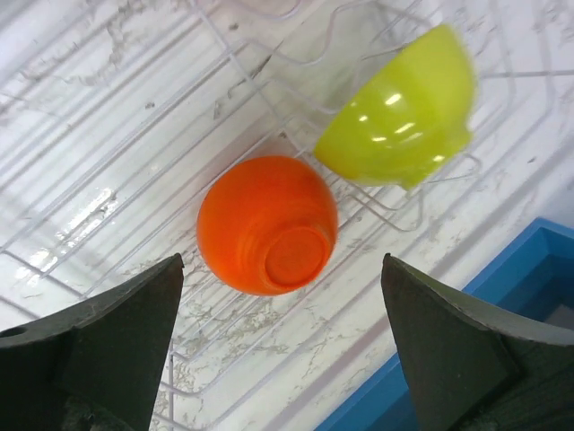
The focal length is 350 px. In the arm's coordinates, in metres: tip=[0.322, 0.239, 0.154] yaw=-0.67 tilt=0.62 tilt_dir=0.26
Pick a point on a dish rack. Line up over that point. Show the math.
Dish rack: pixel (134, 99)
Where the gripper would land: (222, 195)
Gap right in the image ≈ -0.044 m
Gap up in the image ≈ 0.061 m
Image right, in the arm's axes = (cos(yaw), sin(yaw)) = (cos(-0.67), sin(-0.67)) = (0.784, -0.621)
Image up, in the arm's axes = (-sin(yaw), cos(yaw)) = (0.621, 0.784)
Move = gap right * image right + gap up * image up = -0.044 * (0.784, -0.621) + 0.061 * (0.621, 0.784) = (0.003, 0.075) m
Target = tip + move = (0.322, 0.239) + (0.003, 0.075) = (0.325, 0.314) m
Distance to move = sqrt(0.003^2 + 0.075^2) = 0.075 m
Already lined up (within 0.02 m)? 0.075 >= 0.02, so no
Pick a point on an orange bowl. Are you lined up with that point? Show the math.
Orange bowl: pixel (267, 215)
Where the gripper would land: (222, 195)
Gap right in the image ≈ 0.022 m
Gap up in the image ≈ -0.009 m
Image right, in the arm's axes = (cos(yaw), sin(yaw)) = (cos(-0.67), sin(-0.67)) = (0.784, -0.621)
Image up, in the arm's axes = (-sin(yaw), cos(yaw)) = (0.621, 0.784)
Move = gap right * image right + gap up * image up = 0.022 * (0.784, -0.621) + (-0.009) * (0.621, 0.784) = (0.012, -0.021) m
Target = tip + move = (0.322, 0.239) + (0.012, -0.021) = (0.334, 0.218) m
Distance to move = sqrt(0.012^2 + (-0.021)^2) = 0.024 m
Lined up (within 0.02 m)? 0.024 >= 0.02, so no
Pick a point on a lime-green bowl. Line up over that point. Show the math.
Lime-green bowl: pixel (401, 127)
Where the gripper would land: (222, 195)
Gap right in the image ≈ 0.084 m
Gap up in the image ≈ 0.049 m
Image right, in the arm's axes = (cos(yaw), sin(yaw)) = (cos(-0.67), sin(-0.67)) = (0.784, -0.621)
Image up, in the arm's axes = (-sin(yaw), cos(yaw)) = (0.621, 0.784)
Move = gap right * image right + gap up * image up = 0.084 * (0.784, -0.621) + 0.049 * (0.621, 0.784) = (0.096, -0.014) m
Target = tip + move = (0.322, 0.239) + (0.096, -0.014) = (0.418, 0.225) m
Distance to move = sqrt(0.096^2 + (-0.014)^2) = 0.097 m
Already lined up (within 0.02 m)? 0.097 >= 0.02, so no
